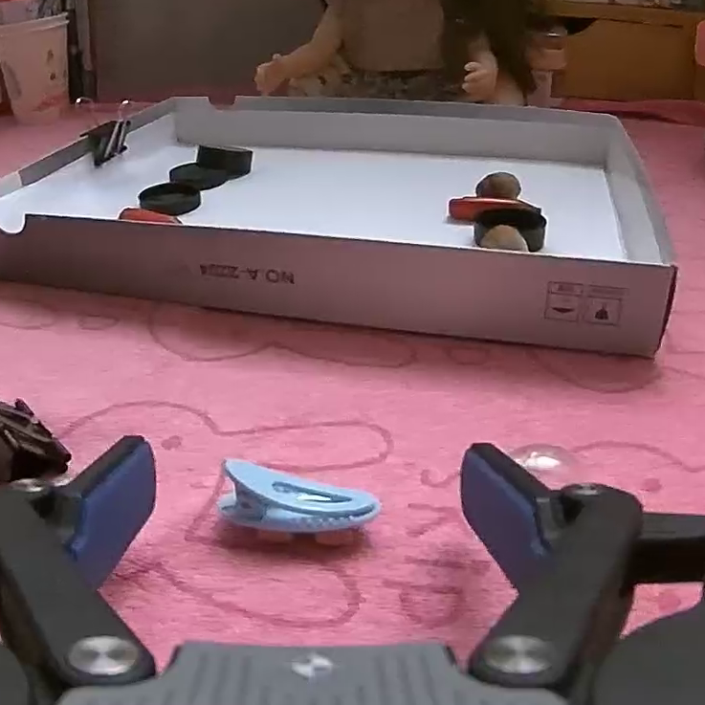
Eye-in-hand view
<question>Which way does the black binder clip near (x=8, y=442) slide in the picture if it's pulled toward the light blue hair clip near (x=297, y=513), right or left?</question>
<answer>right</answer>
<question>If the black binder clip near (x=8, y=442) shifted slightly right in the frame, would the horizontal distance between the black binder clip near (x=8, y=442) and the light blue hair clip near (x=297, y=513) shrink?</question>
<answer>yes</answer>
